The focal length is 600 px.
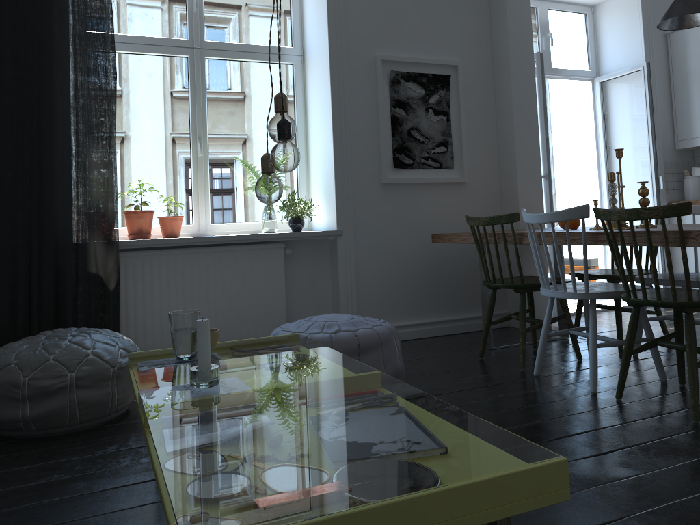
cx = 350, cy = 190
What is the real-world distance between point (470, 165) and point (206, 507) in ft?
24.1

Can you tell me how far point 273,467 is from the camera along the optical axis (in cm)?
880

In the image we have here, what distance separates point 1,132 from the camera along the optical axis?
10.2 ft

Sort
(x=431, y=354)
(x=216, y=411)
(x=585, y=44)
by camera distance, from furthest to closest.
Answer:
(x=585, y=44) > (x=216, y=411) > (x=431, y=354)

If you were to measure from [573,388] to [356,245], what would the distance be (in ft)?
5.52

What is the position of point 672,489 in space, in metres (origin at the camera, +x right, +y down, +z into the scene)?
(0.92, 0.85, 1.72)

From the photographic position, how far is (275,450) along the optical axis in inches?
342

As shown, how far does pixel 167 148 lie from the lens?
4.06 meters

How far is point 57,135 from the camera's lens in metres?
3.23

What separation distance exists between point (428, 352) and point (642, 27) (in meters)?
3.49

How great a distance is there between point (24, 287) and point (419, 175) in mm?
2525

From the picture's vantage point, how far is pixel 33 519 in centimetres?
171

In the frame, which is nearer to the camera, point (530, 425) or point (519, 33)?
point (530, 425)

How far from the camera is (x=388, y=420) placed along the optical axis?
801cm

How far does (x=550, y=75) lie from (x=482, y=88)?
1233 millimetres

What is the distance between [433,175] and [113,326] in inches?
90.5

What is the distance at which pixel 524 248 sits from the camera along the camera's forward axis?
4307mm

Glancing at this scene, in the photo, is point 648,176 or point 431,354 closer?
point 431,354

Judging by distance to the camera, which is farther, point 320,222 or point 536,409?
point 320,222

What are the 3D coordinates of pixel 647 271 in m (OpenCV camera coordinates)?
(1.77, 0.48, 3.58)

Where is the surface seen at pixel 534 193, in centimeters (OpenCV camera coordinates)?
(134, 2, 438)

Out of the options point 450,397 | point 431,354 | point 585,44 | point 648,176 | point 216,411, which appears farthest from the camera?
point 585,44

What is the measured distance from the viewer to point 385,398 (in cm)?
769
